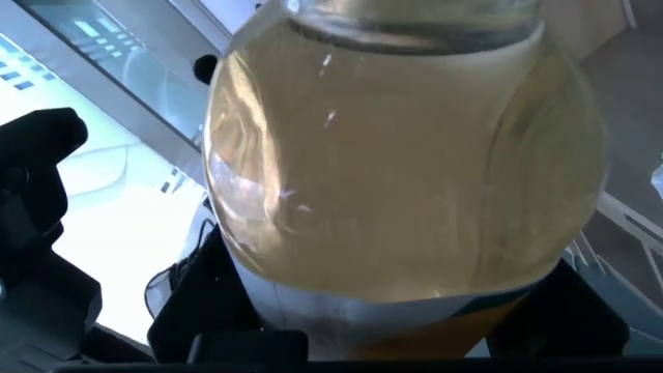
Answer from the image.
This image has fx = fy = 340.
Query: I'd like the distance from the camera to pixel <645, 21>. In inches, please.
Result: approximately 27 inches
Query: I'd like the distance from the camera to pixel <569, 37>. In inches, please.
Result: approximately 28 inches
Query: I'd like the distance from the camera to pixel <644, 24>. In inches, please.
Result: approximately 27 inches
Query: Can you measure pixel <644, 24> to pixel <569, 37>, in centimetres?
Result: approximately 14 centimetres
